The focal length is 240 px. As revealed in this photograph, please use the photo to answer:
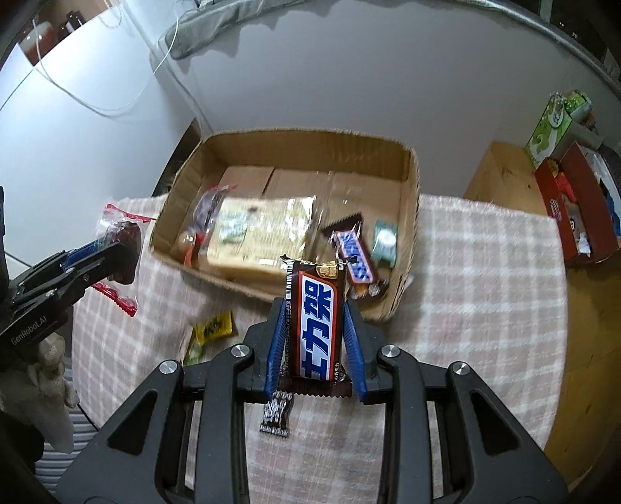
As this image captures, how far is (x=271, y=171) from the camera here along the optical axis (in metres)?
0.293

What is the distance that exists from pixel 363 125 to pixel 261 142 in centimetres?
49.0

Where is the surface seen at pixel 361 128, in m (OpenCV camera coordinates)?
(0.151, -0.351, 0.648)

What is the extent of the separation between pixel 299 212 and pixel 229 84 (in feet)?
1.879

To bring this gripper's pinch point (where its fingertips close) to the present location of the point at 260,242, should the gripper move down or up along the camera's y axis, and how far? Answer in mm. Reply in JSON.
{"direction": "up", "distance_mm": 39}

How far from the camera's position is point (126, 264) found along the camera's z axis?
136mm

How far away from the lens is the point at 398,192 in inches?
9.72

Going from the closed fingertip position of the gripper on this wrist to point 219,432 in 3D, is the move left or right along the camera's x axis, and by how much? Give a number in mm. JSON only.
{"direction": "left", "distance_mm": 24}

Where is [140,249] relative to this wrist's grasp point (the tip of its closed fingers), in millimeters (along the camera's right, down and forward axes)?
(-127, -33, 14)

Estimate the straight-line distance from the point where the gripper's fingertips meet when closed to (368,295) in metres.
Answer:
0.089

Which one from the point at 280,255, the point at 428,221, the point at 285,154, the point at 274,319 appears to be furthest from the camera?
the point at 285,154

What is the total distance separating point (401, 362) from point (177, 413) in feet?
0.251

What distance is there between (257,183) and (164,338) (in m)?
0.232

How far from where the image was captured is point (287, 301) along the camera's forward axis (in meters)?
0.110

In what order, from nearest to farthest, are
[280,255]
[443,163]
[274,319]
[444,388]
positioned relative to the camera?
[444,388], [274,319], [280,255], [443,163]

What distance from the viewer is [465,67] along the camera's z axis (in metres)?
0.363

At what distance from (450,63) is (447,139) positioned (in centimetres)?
27.2

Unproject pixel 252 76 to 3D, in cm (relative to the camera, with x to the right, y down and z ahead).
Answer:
(-16.1, -45.4, 51.6)

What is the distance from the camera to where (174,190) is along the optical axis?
0.811 ft

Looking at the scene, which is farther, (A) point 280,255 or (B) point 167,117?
(B) point 167,117

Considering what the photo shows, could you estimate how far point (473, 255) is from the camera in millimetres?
211

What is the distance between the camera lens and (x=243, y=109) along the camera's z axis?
0.629m

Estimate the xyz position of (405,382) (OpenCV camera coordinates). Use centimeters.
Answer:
(2.9, 4.3, 6.2)

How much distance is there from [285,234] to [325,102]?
535mm

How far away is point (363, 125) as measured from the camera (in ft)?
2.085

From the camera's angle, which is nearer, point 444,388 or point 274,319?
point 444,388
